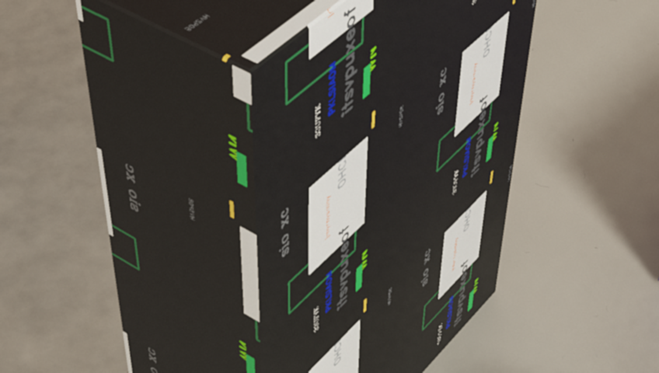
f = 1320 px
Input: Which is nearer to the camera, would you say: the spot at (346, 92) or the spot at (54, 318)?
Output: the spot at (346, 92)
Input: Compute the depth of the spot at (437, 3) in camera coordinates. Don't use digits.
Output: sixteen inches
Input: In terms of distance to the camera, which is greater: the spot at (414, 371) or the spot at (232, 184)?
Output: the spot at (414, 371)
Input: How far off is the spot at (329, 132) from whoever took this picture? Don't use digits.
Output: sixteen inches
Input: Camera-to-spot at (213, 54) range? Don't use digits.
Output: fourteen inches
